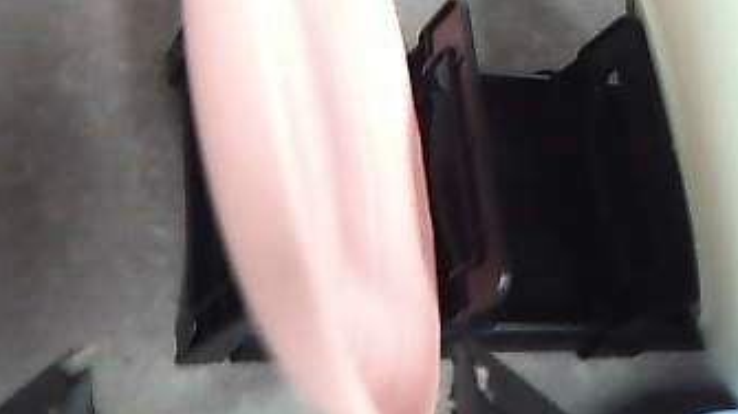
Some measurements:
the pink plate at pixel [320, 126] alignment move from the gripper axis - 1.3 cm right, then 4.0 cm down.
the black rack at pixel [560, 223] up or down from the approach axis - Down.
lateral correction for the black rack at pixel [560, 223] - Right.
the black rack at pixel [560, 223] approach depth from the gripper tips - 26.1 cm.
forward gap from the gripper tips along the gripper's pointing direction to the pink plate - 20.1 cm.
